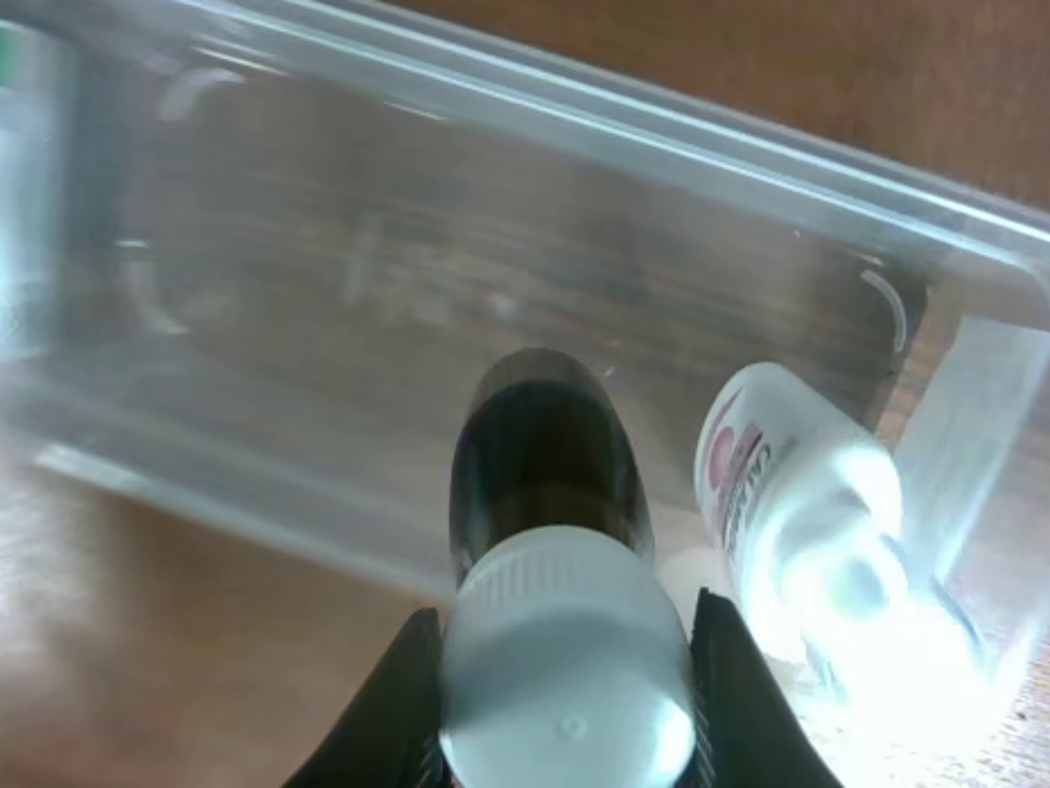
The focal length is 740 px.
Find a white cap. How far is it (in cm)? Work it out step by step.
Position in the image: (565, 649)
Opposite edges: (443, 657), (687, 657)
Apparent size = 687 − 443 = 244 px
Physical size ≈ 2.5 cm
Depth = focal length × physical size / apparent size = 740 × 2.5 / 244 = 7.6 cm
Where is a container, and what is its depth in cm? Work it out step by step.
Position in the image: (326, 199)
Opposite edges: (404, 586), (565, 61)
Apparent size = √((565 − 404)² + (586 − 61)²) = 549 px
Physical size ≈ 21.1 cm
Depth = focal length × physical size / apparent size = 740 × 21.1 / 549 = 28.4 cm
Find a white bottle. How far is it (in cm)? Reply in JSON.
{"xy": [795, 479], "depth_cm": 18.2}
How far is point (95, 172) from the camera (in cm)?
28.2
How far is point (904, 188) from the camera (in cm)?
25.5
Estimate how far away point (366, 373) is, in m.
0.286
